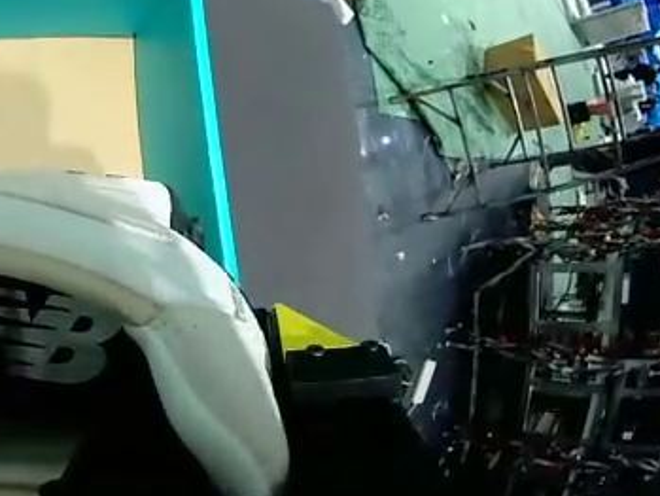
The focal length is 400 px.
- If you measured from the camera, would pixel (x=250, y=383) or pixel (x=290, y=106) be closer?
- Pixel (x=250, y=383).
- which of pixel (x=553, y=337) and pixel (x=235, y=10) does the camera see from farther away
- Pixel (x=553, y=337).
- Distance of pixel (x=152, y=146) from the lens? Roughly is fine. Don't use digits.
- Twenty-nine centimetres.
